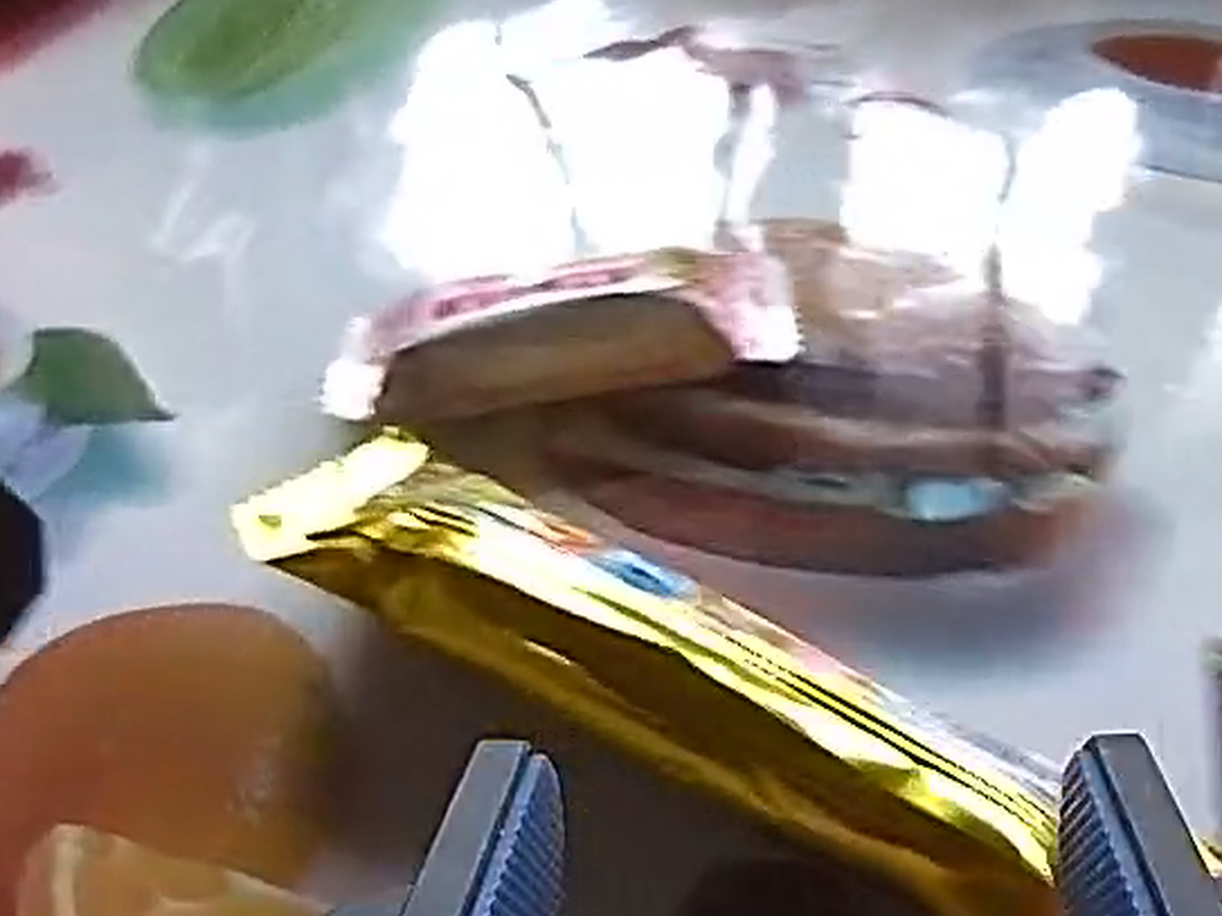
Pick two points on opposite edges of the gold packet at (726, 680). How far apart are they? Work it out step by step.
True size ≈ 2.2 cm
Opposite edges: (669, 778), (763, 619)
Size in the image = √((763 - 669)² + (778 - 619)²) = 185 px
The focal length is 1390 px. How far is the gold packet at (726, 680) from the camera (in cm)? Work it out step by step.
Depth = focal length · true size / size in the image = 1390 · 2.2 / 185 = 16.5 cm
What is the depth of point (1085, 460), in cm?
21.5
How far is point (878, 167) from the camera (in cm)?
27.2
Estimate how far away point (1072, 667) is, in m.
0.188
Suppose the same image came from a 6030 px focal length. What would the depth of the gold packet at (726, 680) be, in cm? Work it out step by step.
Depth = focal length · true size / size in the image = 6030 · 2.2 / 185 = 71.7 cm
